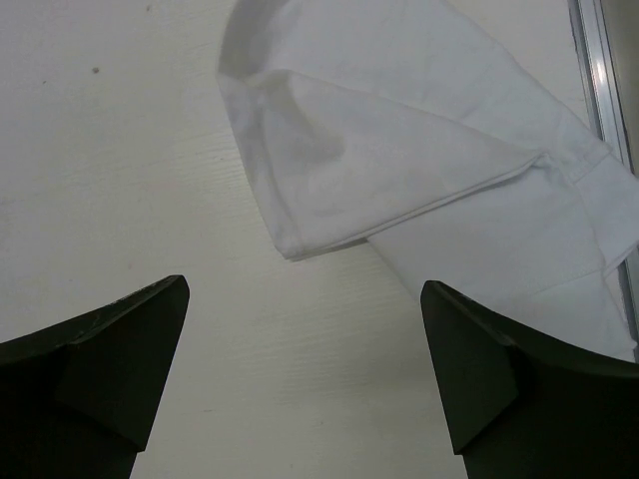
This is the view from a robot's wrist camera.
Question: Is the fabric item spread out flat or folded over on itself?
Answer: Folded over on itself

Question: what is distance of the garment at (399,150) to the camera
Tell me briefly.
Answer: Its depth is about 29.6 cm.

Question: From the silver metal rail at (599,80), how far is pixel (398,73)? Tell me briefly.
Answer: About 14.3 cm.

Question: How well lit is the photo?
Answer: The photo is rather dim, with soft, muted lighting.

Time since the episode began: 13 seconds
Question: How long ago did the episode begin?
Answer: The episode began 13 seconds ago.

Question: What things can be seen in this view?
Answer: White fabric, a pale surface, a metal rail and two dark gripper fingers

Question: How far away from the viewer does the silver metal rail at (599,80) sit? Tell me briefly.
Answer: I'd say 27.9 cm.

